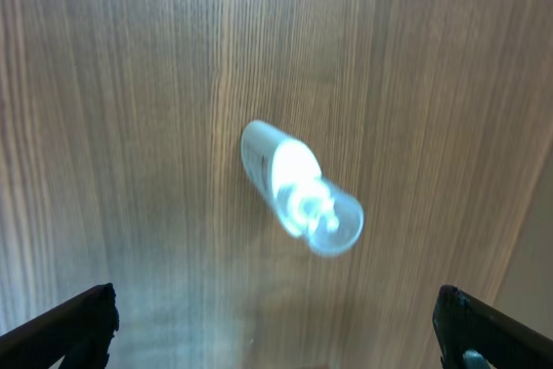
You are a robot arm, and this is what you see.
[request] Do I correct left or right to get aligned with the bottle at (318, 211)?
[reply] right
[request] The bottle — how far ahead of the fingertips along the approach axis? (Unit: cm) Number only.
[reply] 7.1
